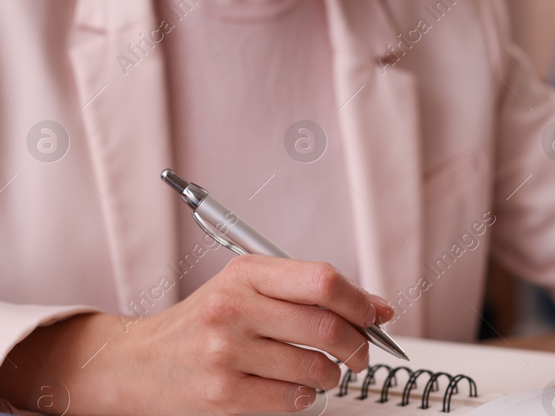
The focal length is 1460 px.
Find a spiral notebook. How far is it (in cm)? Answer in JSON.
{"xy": [366, 407], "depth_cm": 64.9}
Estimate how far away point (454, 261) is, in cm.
96.4
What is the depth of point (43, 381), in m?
0.653
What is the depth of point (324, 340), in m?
0.602
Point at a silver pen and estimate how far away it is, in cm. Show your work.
Pixel: (248, 241)
Endpoints: (161, 174), (407, 360)
Apparent span = √((407 − 161)² + (360 − 174)²) = 308 px
Physical span ≈ 13.9 cm
Depth = focal length × physical span / apparent span = 1460 × 13.9 / 308 = 65.9 cm
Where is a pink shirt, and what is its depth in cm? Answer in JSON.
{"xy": [255, 111], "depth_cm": 89.4}
